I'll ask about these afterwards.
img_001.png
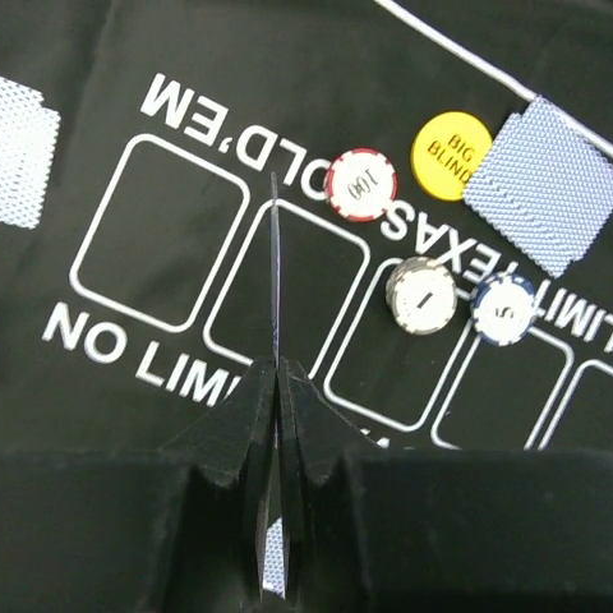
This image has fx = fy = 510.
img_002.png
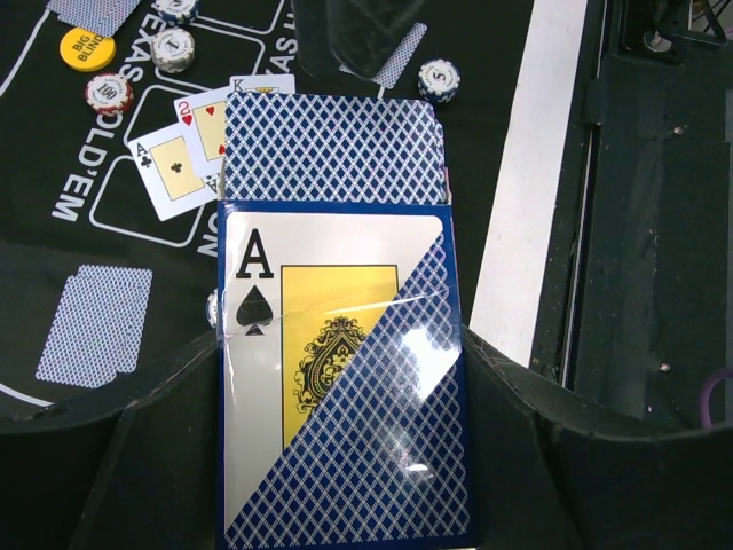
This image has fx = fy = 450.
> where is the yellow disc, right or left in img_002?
left
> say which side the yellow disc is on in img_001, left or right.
right
